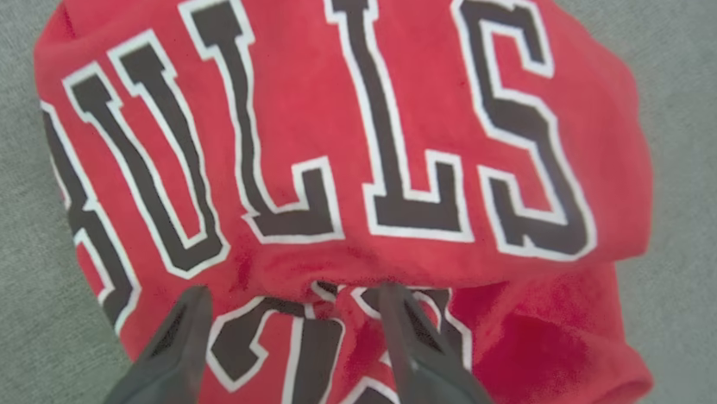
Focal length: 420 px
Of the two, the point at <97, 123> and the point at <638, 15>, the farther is the point at <638, 15>.
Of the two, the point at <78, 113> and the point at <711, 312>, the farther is the point at <711, 312>.
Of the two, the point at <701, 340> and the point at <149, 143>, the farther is the point at <701, 340>.
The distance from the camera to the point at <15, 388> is 0.131 meters.
